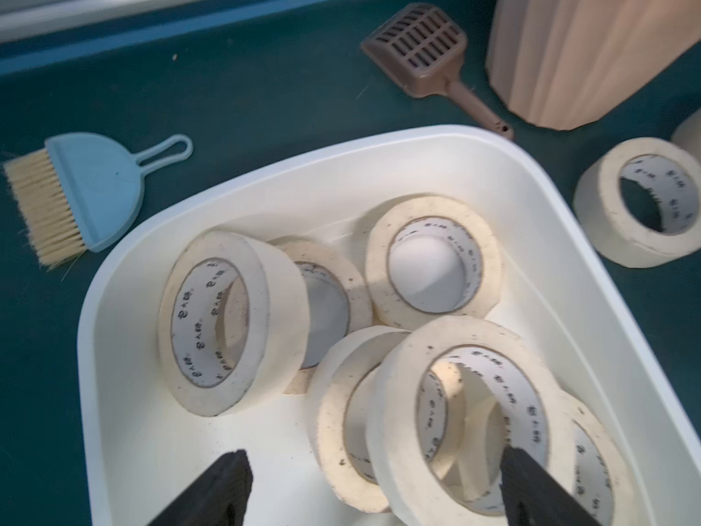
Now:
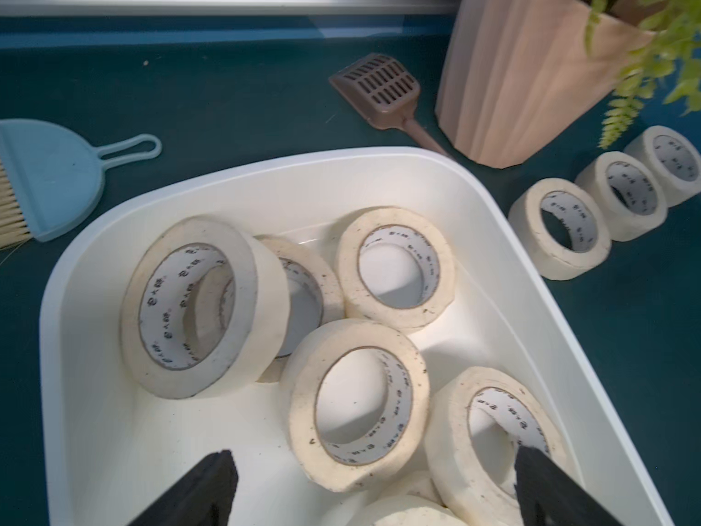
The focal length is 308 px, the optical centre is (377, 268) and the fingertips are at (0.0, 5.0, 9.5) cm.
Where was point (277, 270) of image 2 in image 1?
[296, 283]
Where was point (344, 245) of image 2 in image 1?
[372, 243]
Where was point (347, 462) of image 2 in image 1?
[379, 481]
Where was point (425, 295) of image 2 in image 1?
[466, 295]
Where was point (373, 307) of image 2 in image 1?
[404, 314]
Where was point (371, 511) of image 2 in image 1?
out of view
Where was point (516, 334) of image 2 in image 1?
[575, 343]
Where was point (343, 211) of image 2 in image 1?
[372, 202]
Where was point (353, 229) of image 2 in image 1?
[383, 224]
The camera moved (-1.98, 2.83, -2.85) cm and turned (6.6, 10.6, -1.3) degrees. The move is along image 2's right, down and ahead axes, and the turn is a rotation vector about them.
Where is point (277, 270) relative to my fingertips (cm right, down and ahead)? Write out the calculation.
Same point in image 1: (296, 283)
Lens distortion: small
With the camera's turn undone = (296, 283) rotated by (-6.6, -10.6, 1.3) degrees = (229, 319)
Parallax in y = 319 - 270 = 49 px
Pixels from centre = 319 - 268 = 51 px
Depth = (focal length * move down - pixels from centre * move ahead) / parallax = (308 * 2.83 - 51 * (-2.85)) / 49 = (871.64 - (-145.35)) / 49 = 1016.99 / 49 = 20.8 cm
Right of the camera = (x - centre x) * depth / focal length = (277 - 377) * 20.8 / 308 = -6.8 cm
Down from the camera = (y - centre y) * depth / focal length = (270 - 268) * 20.8 / 308 = 0.1 cm
From the fingertips = (right, down, depth) - fingertips = (-6.8, 0.1, 20.8) - (0.0, 5.0, 9.5) = (-6.8, -4.9, 11.3) cm
Between the fingers? no
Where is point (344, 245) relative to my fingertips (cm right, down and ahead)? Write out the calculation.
Same point in image 1: (372, 243)
Lens distortion: small
With the camera's turn undone = (372, 243) rotated by (-6.6, -10.6, 1.3) degrees = (314, 278)
Parallax in y = 278 - 245 = 33 px
Pixels from centre = 278 - 268 = 10 px
Depth = (focal length * move down - pixels from centre * move ahead) / parallax = (308 * 2.83 - 10 * (-2.85)) / 33 = (871.64 - (-28.5)) / 33 = 900.14 / 33 = 27.3 cm
Right of the camera: about -3.0 cm
Down from the camera: about -1.9 cm
From the fingertips = (right, down, depth) - fingertips = (-3.0, -1.9, 27.3) - (0.0, 5.0, 9.5) = (-3.0, -6.9, 17.8) cm
Between the fingers? no
